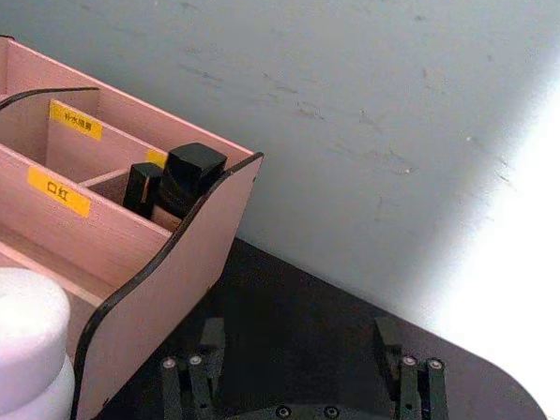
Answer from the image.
The extra depth of point (190, 326) over point (108, 320) is 12.6 centimeters.
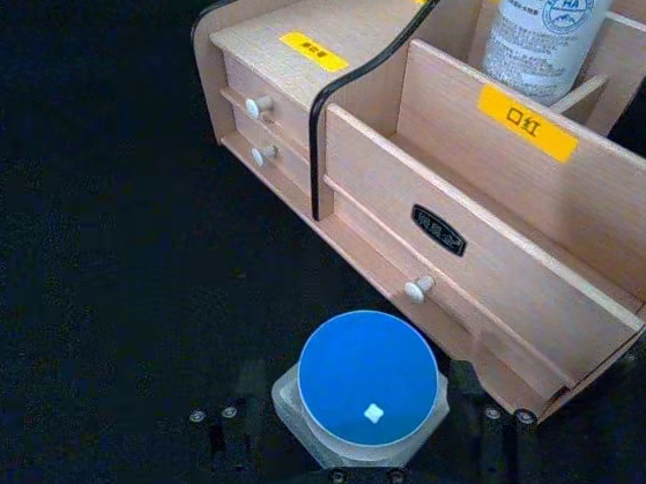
The extra depth of point (57, 318) over point (528, 433) is 12.5 centimeters.
